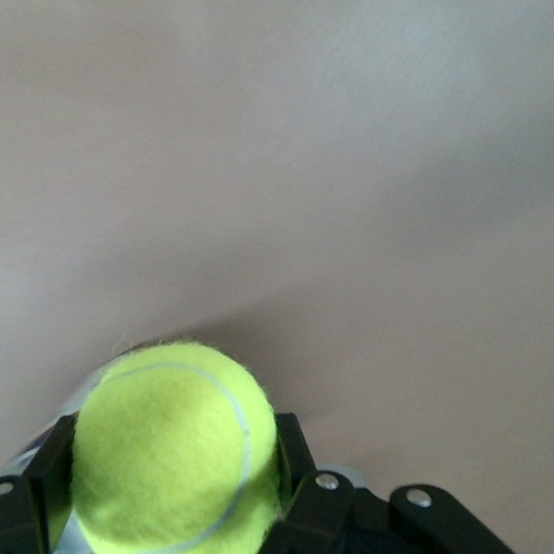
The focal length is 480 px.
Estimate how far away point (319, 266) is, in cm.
40.5
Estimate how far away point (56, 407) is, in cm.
45.3
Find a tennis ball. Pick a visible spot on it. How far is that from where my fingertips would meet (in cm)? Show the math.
Where the fingertips would meet: at (177, 433), depth ≈ 16.4 cm
Tennis ball: at (174, 468), depth ≈ 11.7 cm
Forward = object depth - fingertip depth = 11.7 - 16.4 = -4.7 cm
Right of the fingertips ≈ 0.2 cm
Down from the fingertips ≈ -0.9 cm
Straight-line distance = sqrt(forward^2 + right^2 + down^2) = sqrt((-4.7)^2 + 0.2^2 + (-0.9)^2) = 4.8 cm
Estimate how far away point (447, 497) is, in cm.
10.5
